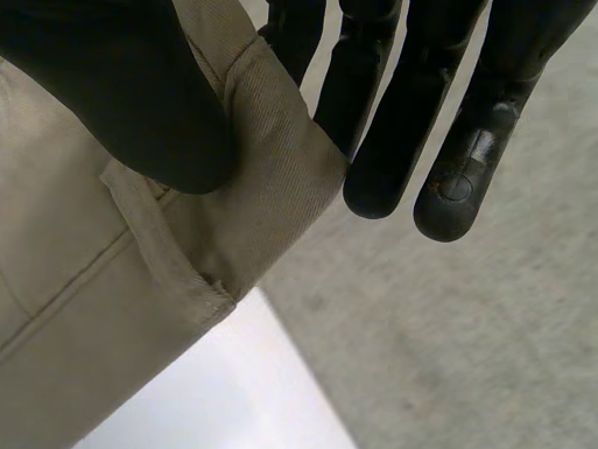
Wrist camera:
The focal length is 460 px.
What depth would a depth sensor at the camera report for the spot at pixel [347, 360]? approx. 713 mm
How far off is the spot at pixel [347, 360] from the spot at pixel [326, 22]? approx. 531 mm
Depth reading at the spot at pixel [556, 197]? approx. 588 mm
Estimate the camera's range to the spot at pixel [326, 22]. approx. 723 mm
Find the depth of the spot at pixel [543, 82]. approx. 595 mm
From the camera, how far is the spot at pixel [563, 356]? approx. 585 mm
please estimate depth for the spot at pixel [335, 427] approx. 693 mm
